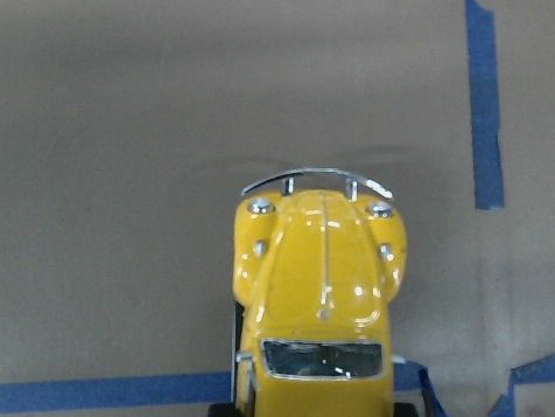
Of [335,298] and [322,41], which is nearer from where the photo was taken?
[335,298]

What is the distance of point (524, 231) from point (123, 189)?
0.470ft

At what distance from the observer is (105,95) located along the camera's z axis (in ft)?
0.631

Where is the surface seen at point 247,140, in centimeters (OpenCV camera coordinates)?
(-1.1, -2.4, 19.2)

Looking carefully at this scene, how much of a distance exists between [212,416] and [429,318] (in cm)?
8.6

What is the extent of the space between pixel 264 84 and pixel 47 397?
13.4cm

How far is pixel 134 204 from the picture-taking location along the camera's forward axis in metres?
0.190

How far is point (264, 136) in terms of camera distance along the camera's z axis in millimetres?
193

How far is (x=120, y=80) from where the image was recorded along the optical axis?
19.3cm

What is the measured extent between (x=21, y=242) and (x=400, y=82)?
0.145 metres

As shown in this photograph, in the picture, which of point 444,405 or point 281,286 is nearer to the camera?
point 281,286

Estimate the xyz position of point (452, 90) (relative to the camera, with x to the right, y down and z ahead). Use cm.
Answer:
(6.3, -4.2, 19.5)

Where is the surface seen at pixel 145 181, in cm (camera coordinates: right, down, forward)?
(-4.7, -0.9, 19.1)

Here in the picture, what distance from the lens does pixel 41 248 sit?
0.189m

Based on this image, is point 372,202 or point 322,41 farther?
point 322,41

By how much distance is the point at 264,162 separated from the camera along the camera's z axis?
192 mm

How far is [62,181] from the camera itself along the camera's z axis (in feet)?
0.624

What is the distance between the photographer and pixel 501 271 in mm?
191

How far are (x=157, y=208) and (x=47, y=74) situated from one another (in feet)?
0.201

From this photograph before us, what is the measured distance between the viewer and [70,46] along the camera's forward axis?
19.3 cm

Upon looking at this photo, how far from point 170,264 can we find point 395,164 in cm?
8.7
